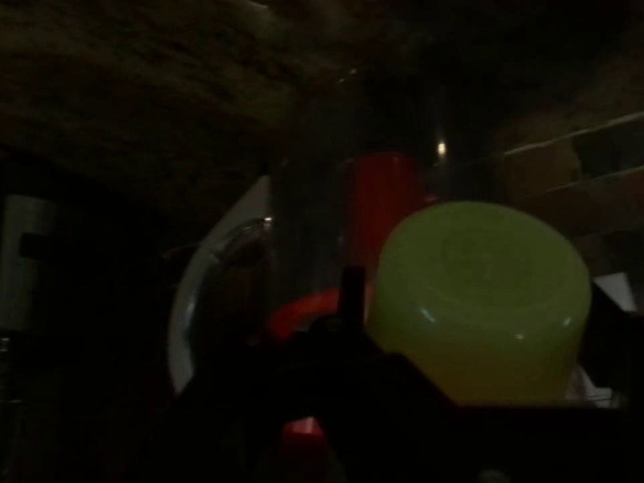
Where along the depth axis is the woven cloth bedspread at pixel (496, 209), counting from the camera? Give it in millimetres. not found
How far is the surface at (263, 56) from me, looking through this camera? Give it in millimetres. 346 mm
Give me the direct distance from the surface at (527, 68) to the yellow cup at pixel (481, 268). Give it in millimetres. 281 mm
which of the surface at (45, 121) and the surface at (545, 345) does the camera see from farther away the surface at (45, 121)
